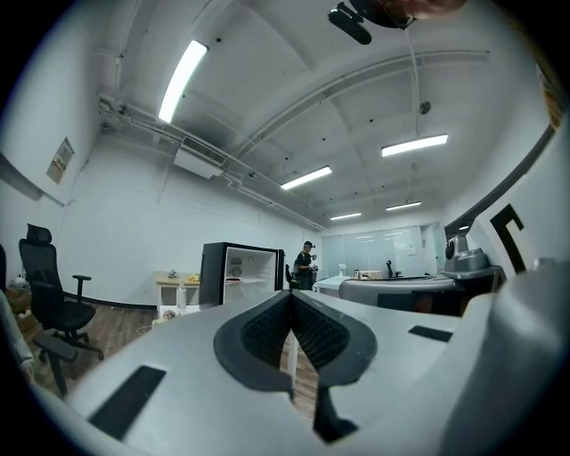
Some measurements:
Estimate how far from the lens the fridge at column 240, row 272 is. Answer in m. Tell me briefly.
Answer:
About 0.87 meters.
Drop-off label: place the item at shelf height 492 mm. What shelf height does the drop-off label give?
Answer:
492 mm
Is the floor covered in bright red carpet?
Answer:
No, it looks like wood.
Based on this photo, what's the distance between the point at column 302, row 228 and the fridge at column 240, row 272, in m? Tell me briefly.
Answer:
Roughly 4.43 meters.
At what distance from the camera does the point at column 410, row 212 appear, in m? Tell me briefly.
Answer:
Roughly 4.10 meters.
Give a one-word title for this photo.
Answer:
Workshop
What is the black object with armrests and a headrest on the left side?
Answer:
An office chair
